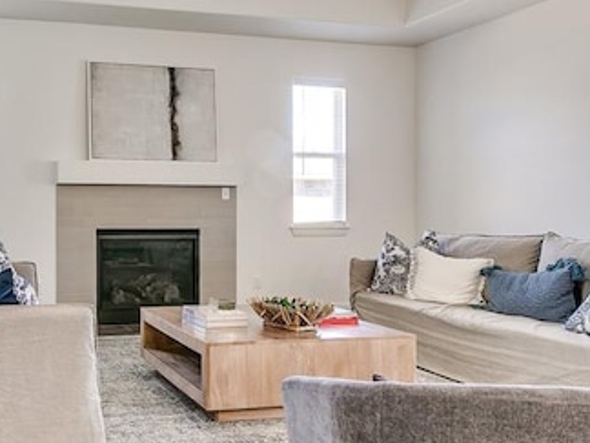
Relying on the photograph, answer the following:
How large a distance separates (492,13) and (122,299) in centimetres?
393

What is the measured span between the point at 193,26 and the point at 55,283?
8.32 ft

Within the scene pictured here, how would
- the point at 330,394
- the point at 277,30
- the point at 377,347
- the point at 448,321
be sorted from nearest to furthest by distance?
the point at 330,394 < the point at 377,347 < the point at 448,321 < the point at 277,30

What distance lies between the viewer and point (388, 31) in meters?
6.53

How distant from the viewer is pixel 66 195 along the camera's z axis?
5947mm

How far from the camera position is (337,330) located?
3844 mm

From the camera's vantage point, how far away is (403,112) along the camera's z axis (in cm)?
725

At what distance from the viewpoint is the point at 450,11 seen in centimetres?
590

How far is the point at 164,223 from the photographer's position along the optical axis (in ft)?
20.6

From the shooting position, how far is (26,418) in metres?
2.55

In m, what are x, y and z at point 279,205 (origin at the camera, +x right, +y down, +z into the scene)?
(-0.16, -0.16, 6.75)

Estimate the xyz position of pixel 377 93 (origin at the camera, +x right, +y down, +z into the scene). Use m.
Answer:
(0.81, -1.27, 7.13)

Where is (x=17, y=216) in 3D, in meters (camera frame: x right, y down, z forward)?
(-2.33, -0.04, 5.80)

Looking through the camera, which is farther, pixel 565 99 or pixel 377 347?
pixel 565 99

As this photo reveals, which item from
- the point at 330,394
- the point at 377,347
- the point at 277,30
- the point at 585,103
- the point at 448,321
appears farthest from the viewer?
the point at 277,30

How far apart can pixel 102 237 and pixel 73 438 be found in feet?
12.0

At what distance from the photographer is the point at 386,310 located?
511 cm

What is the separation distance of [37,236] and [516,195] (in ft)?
13.0

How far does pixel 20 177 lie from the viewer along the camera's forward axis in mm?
5808

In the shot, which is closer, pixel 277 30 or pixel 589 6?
pixel 589 6

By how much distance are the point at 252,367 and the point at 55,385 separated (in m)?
1.14

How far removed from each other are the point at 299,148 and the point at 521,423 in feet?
18.3
